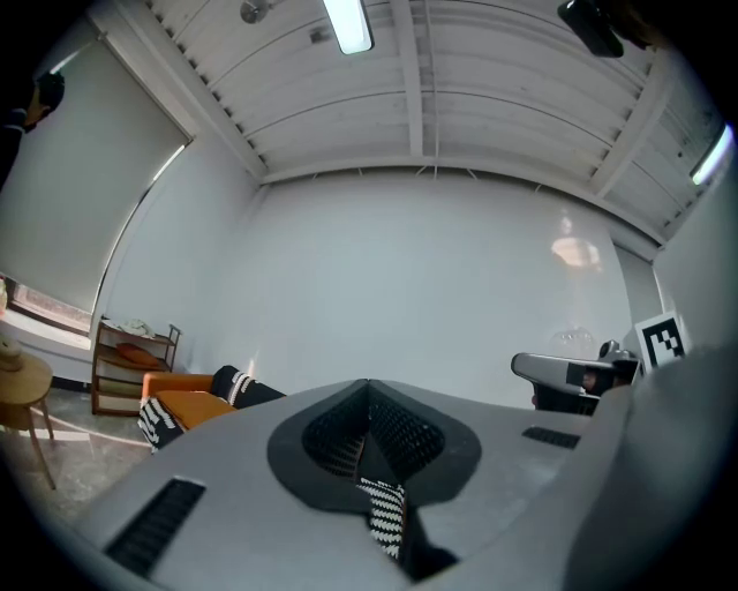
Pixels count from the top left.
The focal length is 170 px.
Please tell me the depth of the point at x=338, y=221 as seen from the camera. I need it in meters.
1.505

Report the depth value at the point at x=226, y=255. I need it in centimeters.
168.2

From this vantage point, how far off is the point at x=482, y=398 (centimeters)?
82.8

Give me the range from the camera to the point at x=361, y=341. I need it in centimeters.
110.5

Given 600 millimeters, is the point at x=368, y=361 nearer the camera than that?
no

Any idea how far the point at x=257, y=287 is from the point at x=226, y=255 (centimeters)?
80.0

